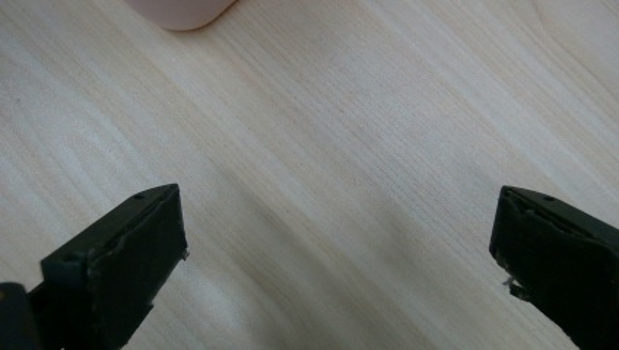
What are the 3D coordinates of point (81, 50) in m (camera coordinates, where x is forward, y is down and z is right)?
(0.129, -0.051, -0.093)

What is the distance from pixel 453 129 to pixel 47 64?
168 millimetres

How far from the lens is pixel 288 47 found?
0.132 m

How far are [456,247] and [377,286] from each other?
35 millimetres

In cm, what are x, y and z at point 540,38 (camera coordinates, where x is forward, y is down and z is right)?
(13.7, -5.9, 10.1)

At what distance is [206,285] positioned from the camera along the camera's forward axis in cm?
12.0

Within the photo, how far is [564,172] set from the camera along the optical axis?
13.0 centimetres

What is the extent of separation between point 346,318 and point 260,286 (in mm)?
35

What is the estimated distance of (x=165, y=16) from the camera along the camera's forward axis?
0.131 meters

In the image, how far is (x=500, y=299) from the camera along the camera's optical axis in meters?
0.123

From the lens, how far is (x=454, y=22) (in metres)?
0.137

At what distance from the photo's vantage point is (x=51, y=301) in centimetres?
5.4

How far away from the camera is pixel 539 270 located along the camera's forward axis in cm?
7.2

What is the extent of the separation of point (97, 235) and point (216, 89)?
0.083m

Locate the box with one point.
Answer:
[181,12]
